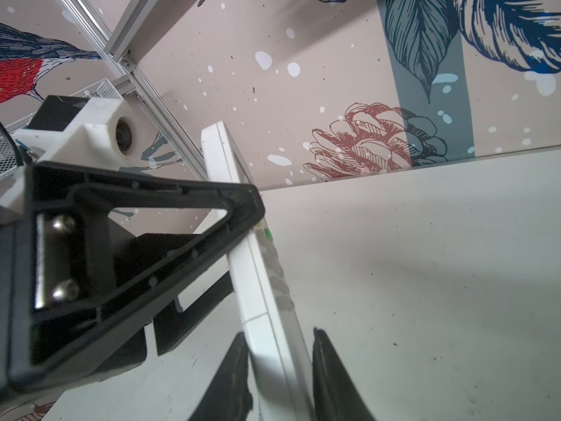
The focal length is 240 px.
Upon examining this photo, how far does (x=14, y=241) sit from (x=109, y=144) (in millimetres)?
79

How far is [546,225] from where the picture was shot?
23.4cm

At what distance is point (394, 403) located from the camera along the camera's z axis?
0.656ft

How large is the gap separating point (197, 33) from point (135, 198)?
19.47 inches

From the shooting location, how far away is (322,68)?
1.294 feet

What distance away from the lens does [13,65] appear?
0.450 metres

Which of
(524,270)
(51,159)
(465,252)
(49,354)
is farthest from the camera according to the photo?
(465,252)

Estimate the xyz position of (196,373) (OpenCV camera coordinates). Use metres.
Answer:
(-0.113, 0.205, 0.321)

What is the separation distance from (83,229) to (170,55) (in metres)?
0.570

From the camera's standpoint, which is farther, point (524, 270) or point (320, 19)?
point (320, 19)

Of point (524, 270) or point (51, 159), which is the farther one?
point (524, 270)

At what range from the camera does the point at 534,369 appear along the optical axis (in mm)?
174

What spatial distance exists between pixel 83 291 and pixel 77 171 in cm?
3.9

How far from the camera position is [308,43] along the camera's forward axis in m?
0.379

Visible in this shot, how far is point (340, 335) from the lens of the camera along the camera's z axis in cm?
26.1

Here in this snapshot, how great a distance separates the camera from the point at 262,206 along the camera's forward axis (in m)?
0.099

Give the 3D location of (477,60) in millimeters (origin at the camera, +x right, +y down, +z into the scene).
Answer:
(254, -181, 299)
